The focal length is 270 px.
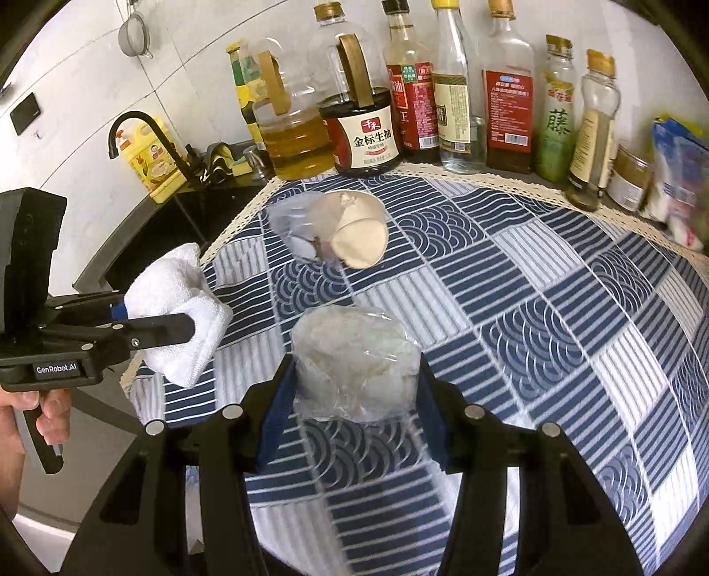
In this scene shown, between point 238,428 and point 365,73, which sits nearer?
point 238,428

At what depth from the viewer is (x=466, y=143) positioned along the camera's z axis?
27.2 centimetres

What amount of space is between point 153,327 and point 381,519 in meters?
0.18

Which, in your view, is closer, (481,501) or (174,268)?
(481,501)

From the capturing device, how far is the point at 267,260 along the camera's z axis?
0.30 m

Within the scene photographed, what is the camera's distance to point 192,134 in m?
0.57

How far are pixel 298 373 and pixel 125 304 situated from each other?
13.9 cm

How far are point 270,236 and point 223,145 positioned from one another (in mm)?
351

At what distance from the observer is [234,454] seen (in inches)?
2.39

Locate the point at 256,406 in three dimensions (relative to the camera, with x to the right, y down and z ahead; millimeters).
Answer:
(-31, 37, 80)

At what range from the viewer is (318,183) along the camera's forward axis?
14.85 inches

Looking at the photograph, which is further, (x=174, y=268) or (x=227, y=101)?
(x=227, y=101)

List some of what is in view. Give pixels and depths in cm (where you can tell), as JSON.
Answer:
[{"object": "crumpled clear plastic bag", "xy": [354, 359]}, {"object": "faucet", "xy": [171, 150], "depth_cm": 49.4}]

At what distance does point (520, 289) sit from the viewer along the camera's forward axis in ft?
0.65

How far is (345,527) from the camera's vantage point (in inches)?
5.04

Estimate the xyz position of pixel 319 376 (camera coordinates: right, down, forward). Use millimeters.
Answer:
(-12, 32, 101)

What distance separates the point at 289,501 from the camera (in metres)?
0.14

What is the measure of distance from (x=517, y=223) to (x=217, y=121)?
66.8 centimetres
